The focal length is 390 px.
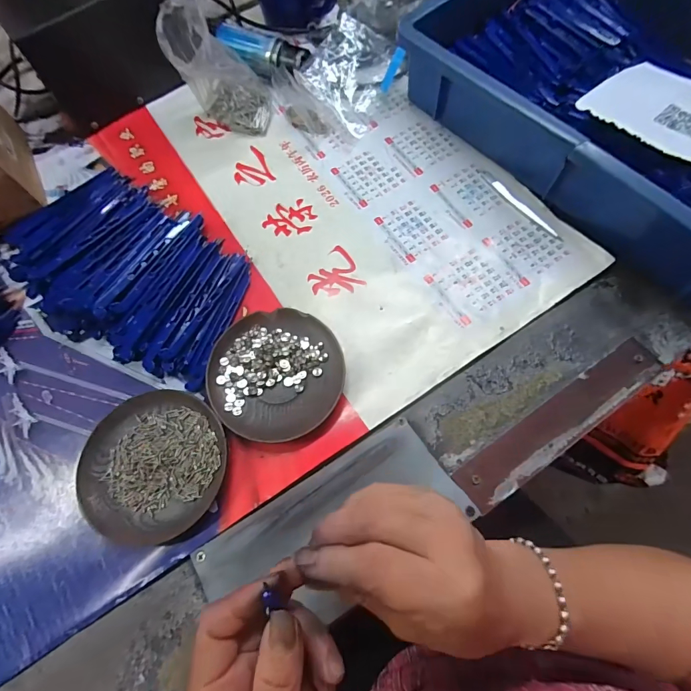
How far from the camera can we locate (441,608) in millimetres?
163

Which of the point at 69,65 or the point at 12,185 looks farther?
the point at 69,65

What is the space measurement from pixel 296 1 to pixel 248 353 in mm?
438

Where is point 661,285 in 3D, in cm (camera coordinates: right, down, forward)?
(28.2, -5.2, 35.1)

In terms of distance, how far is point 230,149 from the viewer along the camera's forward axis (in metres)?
0.438

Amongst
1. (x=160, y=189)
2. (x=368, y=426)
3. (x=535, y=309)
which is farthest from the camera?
(x=160, y=189)

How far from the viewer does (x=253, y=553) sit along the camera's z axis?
28.3 cm

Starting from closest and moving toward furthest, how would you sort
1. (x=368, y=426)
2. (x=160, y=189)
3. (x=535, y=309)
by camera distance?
(x=368, y=426) < (x=535, y=309) < (x=160, y=189)

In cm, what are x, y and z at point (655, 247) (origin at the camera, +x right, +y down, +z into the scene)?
(27.1, -8.5, 34.5)

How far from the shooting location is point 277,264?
38.2 cm

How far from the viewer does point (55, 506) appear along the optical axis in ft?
1.005

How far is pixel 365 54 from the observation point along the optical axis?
431mm

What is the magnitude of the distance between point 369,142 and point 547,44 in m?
0.221

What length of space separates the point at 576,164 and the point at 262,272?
30.0 cm

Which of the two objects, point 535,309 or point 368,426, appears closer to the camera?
point 368,426

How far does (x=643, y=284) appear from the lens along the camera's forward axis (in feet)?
1.168

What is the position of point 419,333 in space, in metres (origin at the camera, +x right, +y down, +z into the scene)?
(0.066, -0.010, 0.349)

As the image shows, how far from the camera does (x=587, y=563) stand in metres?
0.277

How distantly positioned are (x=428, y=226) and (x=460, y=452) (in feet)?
0.728

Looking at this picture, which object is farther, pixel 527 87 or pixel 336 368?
pixel 527 87

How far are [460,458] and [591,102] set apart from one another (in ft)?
1.126

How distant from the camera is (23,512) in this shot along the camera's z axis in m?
0.305

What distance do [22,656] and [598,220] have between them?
1.911 ft
